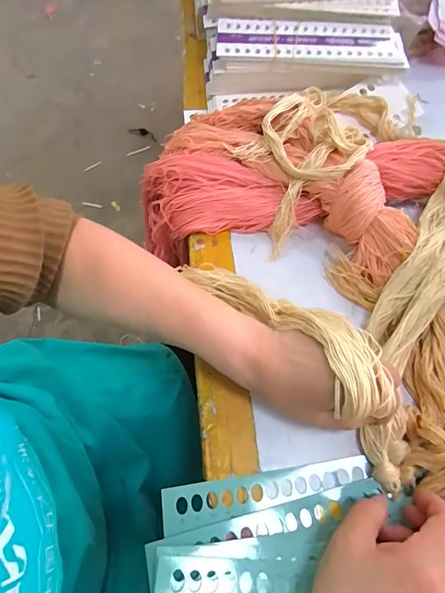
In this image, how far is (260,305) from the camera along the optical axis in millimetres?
391

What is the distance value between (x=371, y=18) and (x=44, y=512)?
2.242 feet

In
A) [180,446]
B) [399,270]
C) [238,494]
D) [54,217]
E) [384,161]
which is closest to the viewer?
[54,217]

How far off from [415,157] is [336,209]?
12.2cm

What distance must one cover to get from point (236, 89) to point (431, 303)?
0.390m

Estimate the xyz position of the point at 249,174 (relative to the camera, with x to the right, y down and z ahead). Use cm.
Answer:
(3.2, -14.7, 45.4)

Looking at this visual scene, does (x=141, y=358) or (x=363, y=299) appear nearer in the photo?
(x=363, y=299)

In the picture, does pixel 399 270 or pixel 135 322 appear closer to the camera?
pixel 135 322

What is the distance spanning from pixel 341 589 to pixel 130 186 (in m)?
1.469

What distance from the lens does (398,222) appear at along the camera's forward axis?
0.399 metres

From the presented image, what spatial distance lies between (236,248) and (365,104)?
26.7 centimetres

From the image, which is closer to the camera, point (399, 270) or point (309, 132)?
point (399, 270)

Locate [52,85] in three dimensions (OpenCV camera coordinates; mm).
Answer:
(-711, -884, 1574)

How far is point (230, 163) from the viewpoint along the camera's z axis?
454 millimetres

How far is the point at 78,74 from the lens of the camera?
1.582 metres

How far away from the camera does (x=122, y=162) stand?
4.791 feet

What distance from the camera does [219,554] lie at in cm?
30.3

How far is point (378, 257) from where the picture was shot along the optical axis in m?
0.396

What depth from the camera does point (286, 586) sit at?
294 mm

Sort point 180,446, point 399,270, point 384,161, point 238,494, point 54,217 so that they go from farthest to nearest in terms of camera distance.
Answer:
point 180,446 → point 384,161 → point 399,270 → point 238,494 → point 54,217

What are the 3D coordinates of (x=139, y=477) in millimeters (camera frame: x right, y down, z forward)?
(-102, 223, 474)

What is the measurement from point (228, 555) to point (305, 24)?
2.073 feet

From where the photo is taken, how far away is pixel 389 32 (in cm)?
52.3
